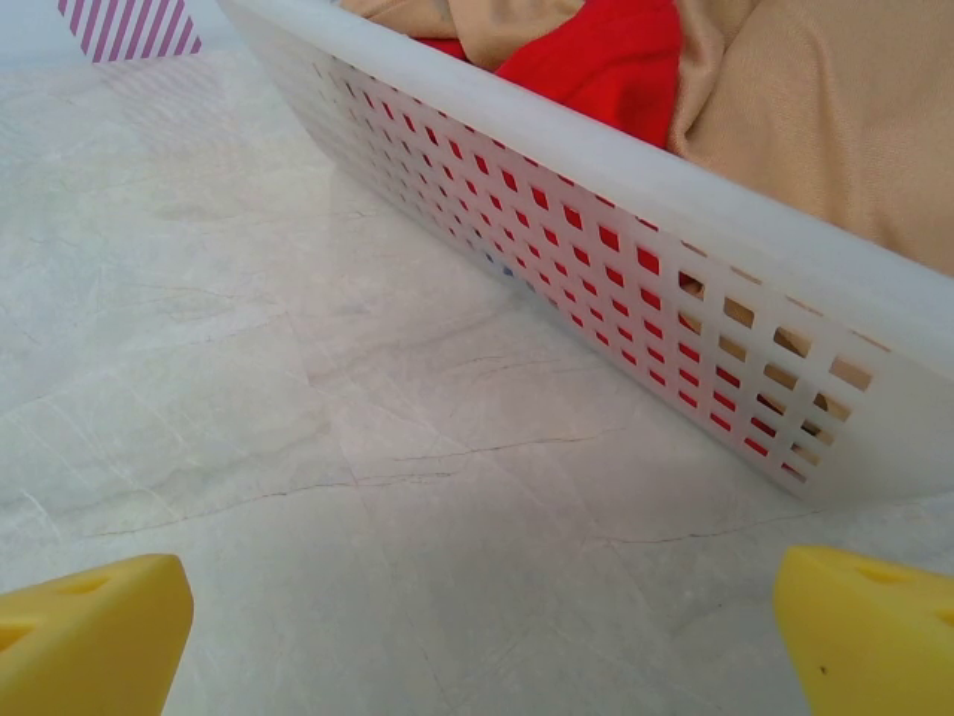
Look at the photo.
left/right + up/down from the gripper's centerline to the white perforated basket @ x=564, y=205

right by 1.9 cm, up by 4.6 cm

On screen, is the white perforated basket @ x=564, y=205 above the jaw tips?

yes

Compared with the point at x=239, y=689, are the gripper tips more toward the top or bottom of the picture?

top

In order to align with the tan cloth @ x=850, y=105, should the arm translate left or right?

right

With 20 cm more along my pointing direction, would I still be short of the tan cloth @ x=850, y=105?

no

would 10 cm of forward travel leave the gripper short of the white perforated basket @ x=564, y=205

no

